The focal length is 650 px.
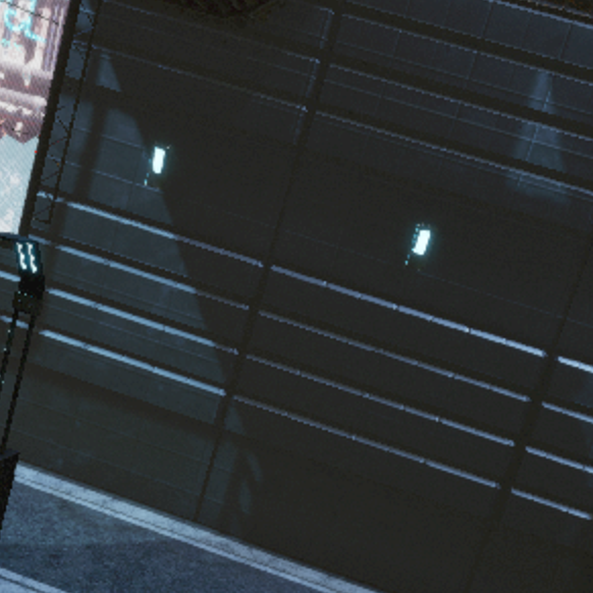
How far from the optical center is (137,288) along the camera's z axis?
46.3 ft

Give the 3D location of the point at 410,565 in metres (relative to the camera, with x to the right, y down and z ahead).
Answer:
(2.44, 5.72, 13.21)

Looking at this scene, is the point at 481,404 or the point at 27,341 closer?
the point at 27,341

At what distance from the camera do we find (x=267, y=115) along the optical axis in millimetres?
13363

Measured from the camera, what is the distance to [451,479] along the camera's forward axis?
41.9ft

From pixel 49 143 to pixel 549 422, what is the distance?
11.8 metres

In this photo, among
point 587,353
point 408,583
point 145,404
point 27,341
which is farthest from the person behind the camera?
point 145,404

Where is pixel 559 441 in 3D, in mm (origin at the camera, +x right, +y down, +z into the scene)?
(5226, 2882, 12257)

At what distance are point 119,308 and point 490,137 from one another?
8416 mm

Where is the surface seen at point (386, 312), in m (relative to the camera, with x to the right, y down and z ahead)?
(1.84, 0.36, 12.95)

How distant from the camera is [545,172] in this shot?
12.3 metres

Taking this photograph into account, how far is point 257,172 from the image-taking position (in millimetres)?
13669

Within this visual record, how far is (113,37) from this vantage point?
14019 mm

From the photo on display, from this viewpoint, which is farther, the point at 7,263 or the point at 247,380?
the point at 7,263

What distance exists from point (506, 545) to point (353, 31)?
1068 centimetres

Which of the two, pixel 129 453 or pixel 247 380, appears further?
pixel 129 453

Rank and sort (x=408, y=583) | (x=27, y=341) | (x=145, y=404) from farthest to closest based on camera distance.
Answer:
(x=145, y=404) → (x=408, y=583) → (x=27, y=341)

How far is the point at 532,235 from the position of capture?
40.9 ft

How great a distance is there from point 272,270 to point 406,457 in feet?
15.4

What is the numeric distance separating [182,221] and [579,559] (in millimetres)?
10766

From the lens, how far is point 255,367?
44.6 feet

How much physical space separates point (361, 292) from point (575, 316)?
429 cm

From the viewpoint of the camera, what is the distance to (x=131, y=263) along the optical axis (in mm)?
14352
